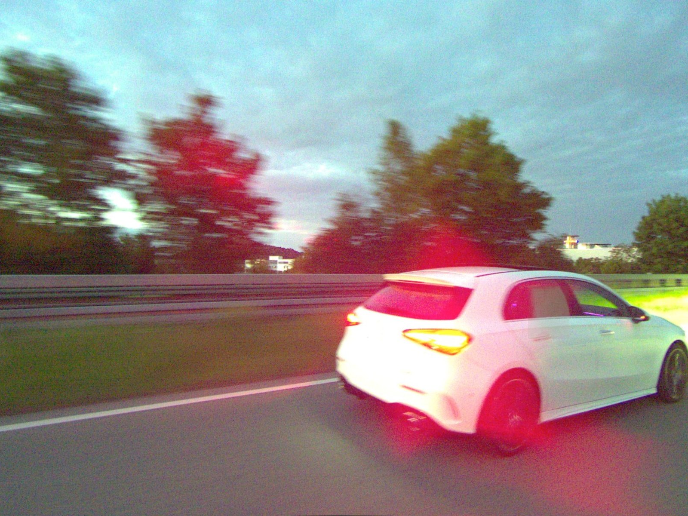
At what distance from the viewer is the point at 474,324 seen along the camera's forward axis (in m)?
3.23

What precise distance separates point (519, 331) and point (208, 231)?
18428 mm

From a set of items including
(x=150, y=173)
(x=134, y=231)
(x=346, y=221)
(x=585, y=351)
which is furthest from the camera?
(x=346, y=221)

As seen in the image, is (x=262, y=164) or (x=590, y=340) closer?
(x=590, y=340)

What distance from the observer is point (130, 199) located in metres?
18.5

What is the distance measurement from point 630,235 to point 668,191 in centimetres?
637

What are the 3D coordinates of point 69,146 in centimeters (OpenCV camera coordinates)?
(-1010, -392, 1561)

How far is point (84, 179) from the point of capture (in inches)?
648

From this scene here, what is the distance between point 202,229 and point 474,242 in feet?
62.9

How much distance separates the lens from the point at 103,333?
6.43 meters

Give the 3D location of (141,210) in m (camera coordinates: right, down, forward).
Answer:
(-9.29, -2.11, 19.46)

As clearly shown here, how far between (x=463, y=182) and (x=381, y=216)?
6075mm

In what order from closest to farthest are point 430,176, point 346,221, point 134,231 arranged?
point 134,231 < point 346,221 < point 430,176

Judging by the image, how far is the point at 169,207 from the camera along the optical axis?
18658mm

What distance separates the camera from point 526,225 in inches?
1164

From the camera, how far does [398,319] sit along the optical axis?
2.86 meters

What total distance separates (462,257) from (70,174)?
22385mm

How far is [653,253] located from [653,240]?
153 centimetres

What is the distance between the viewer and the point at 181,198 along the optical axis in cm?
1918

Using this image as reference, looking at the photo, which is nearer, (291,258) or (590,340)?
(590,340)

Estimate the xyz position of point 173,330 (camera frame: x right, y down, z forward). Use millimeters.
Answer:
(-2630, 1075, 6546)

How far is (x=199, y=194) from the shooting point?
19153 millimetres

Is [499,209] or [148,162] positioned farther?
[499,209]
